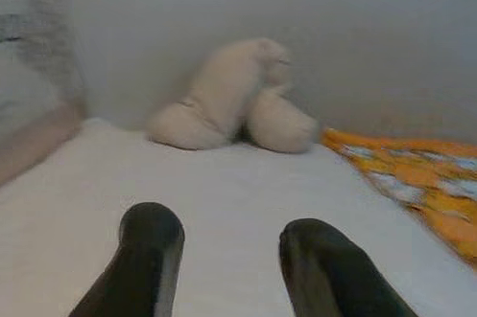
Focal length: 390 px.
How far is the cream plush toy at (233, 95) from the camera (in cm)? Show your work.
True size ≈ 26.1 cm
Opposite edges: (232, 139), (235, 43)
Apparent size = sqrt((235 - 232)^2 + (139 - 43)^2) = 96 px
Depth = focal length * true size / apparent size = 390 * 26.1 / 96 = 106.0 cm
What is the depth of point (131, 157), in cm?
94.9
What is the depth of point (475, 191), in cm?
87.8
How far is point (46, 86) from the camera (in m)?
0.963
